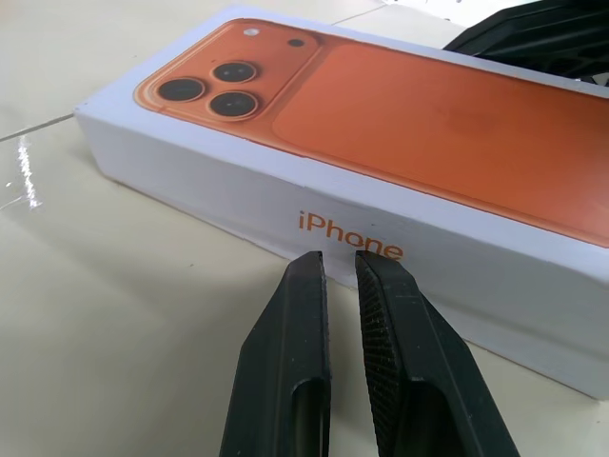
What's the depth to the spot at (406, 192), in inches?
3.6 in.

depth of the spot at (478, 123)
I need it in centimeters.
11.4 cm.

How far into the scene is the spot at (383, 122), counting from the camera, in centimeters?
11.1 cm.

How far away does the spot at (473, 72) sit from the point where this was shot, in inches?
5.2 in.

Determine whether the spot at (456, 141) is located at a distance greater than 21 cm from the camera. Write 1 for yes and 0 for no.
0

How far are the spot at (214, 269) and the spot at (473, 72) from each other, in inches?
4.5 in.

